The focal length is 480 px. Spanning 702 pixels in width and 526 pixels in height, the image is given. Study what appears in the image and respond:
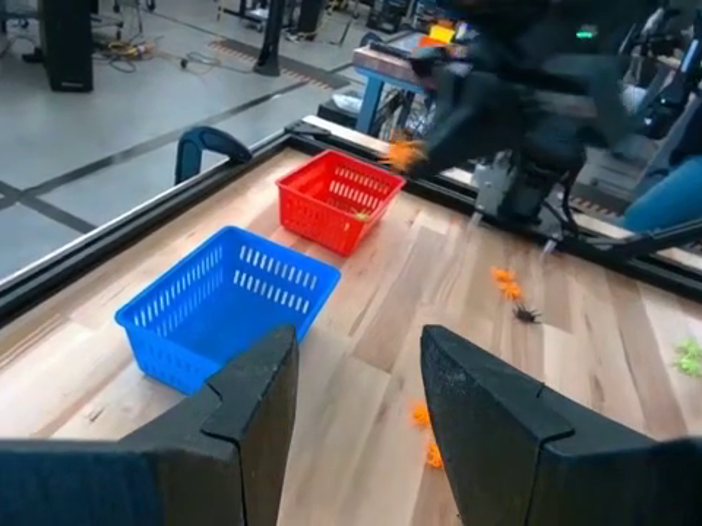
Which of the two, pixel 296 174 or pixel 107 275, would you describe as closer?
pixel 107 275

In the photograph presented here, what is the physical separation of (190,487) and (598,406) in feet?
1.577

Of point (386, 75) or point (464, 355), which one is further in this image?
point (386, 75)

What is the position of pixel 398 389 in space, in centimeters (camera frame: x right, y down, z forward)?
(3.8, 10.4, 39.3)

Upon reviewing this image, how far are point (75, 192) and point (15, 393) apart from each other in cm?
203.0

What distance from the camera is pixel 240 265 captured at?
1.402ft

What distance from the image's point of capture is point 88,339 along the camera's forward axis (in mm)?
345

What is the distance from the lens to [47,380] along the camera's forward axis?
30.9cm

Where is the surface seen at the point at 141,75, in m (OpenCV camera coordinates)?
(-1.581, -1.413, 3.459)

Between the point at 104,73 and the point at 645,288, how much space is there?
145.15 inches

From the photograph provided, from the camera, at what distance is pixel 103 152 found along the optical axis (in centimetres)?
236.7

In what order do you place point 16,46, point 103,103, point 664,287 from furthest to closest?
point 16,46 → point 103,103 → point 664,287

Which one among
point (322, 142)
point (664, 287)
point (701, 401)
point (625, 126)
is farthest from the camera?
point (322, 142)

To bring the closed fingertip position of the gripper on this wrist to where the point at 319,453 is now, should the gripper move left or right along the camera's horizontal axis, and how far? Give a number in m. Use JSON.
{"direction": "left", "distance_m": 0.025}

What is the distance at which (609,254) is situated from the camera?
2.241 ft

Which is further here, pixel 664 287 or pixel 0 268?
pixel 0 268

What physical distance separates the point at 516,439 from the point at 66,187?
236.6 centimetres

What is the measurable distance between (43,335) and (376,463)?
26.2cm

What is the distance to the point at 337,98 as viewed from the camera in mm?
2337

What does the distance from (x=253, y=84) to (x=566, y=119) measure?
403.2cm

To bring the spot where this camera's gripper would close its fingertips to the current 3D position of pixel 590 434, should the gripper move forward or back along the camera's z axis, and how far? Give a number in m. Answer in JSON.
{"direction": "back", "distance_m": 0.047}

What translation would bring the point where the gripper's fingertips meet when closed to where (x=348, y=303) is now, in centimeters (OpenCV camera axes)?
(-0.6, 2.0, 36.0)

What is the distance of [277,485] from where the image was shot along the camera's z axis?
0.081 m

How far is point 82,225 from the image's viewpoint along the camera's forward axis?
1.832 m

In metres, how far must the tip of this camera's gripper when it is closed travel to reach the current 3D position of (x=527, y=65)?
0.262

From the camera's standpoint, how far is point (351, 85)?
4577 millimetres

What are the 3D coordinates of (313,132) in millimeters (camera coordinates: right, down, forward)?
(-64, -217, 787)
